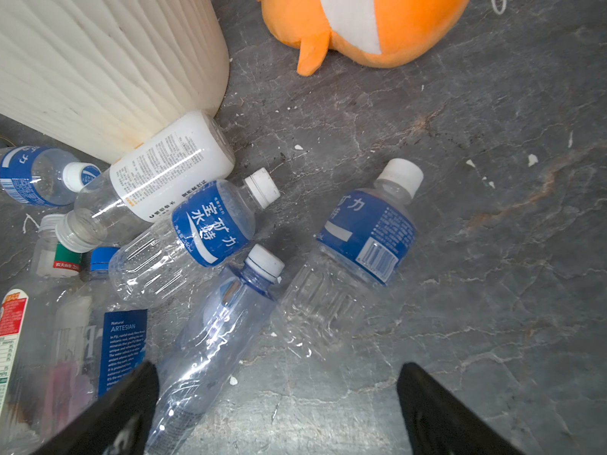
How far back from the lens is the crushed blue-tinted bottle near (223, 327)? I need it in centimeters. ~19.3 centimeters
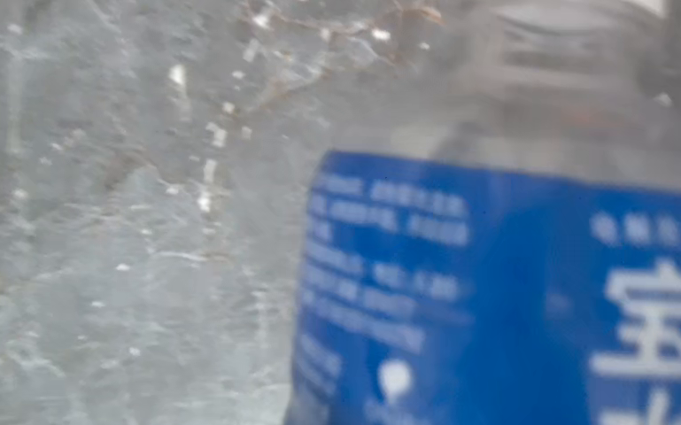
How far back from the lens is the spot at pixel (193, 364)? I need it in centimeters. ~14.5 centimeters
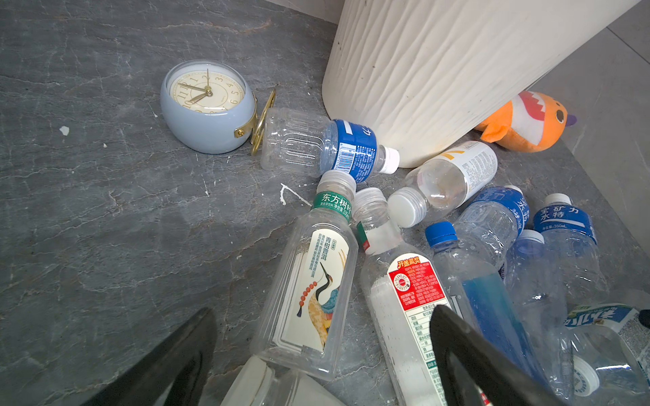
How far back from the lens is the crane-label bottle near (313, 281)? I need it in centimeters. ~16.2 centimeters
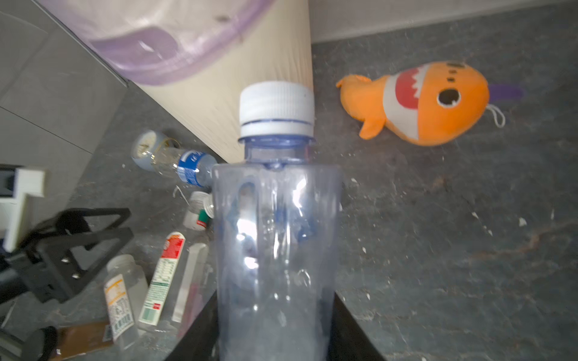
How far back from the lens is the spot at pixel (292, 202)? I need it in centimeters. ~6.3 centimeters
